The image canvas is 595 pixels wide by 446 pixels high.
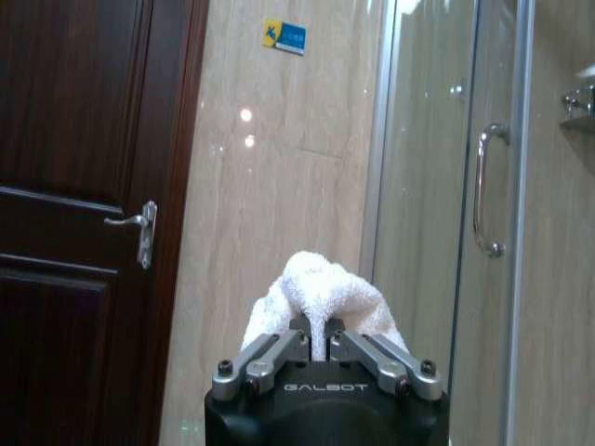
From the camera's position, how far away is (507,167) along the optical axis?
0.485 meters

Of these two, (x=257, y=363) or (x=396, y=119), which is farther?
(x=396, y=119)

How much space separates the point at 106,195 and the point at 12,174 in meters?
0.252

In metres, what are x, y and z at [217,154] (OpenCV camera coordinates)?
(-0.238, -0.156, 0.854)

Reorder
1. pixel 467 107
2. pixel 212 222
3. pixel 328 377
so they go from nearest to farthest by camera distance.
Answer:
pixel 328 377 → pixel 467 107 → pixel 212 222

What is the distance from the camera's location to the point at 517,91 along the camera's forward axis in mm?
486

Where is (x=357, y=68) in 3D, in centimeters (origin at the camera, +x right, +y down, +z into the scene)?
(17.8, -37.4, 93.6)

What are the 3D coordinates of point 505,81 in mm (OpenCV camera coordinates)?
(344, -184, 499)

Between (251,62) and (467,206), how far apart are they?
2.155 ft

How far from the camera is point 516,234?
469 millimetres

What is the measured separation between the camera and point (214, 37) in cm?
86.6

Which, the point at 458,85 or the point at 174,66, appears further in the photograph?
the point at 174,66

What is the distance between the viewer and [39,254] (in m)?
0.856

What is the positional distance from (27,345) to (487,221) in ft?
3.834

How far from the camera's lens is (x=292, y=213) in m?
0.884

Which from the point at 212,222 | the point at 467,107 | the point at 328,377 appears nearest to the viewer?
the point at 328,377

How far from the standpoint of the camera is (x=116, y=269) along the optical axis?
2.908 ft

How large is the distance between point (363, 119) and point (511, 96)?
1.565 ft

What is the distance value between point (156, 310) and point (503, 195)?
79.8cm

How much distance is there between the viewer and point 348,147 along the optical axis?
3.023 feet

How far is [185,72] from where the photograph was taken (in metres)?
0.830

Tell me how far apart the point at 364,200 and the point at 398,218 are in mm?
108

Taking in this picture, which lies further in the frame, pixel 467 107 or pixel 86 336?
pixel 86 336
